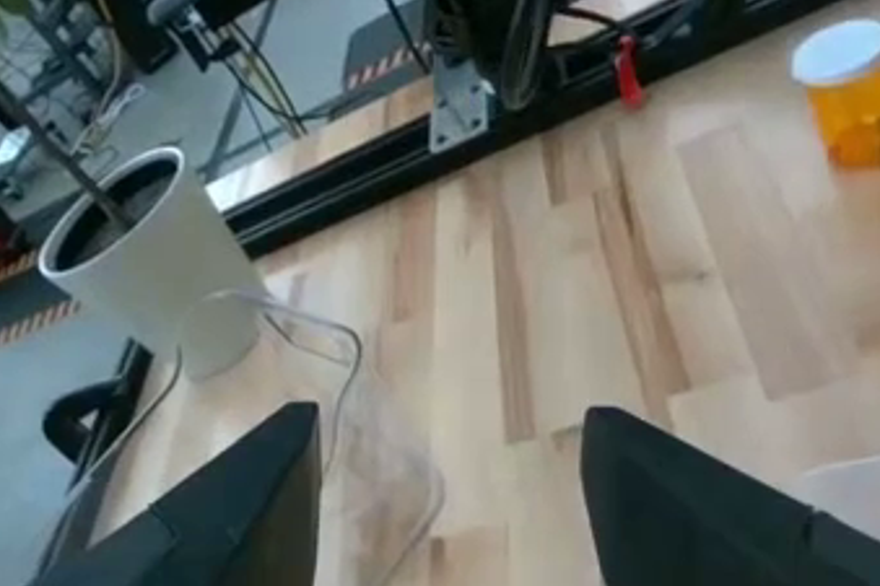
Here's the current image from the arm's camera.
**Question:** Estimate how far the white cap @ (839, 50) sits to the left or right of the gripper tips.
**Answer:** 0.229 metres right, approximately.

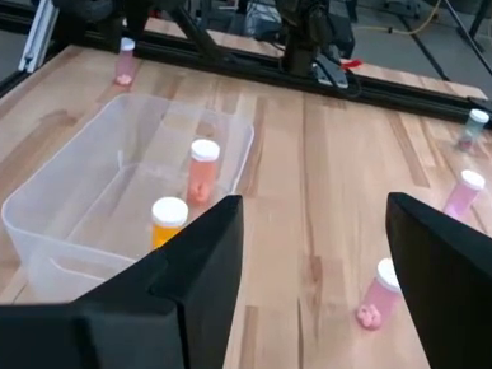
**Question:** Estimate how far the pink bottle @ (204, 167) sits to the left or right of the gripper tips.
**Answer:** 0.084 metres left, approximately.

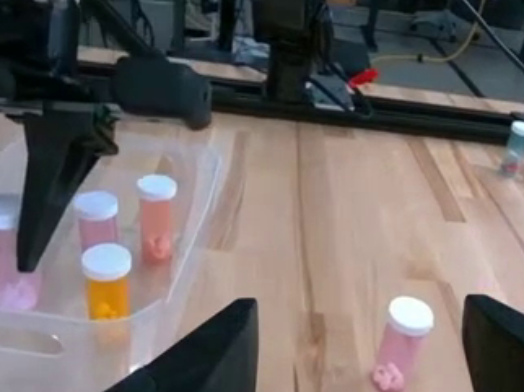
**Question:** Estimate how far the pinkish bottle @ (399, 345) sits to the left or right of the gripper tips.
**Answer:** 0.033 metres right, approximately.

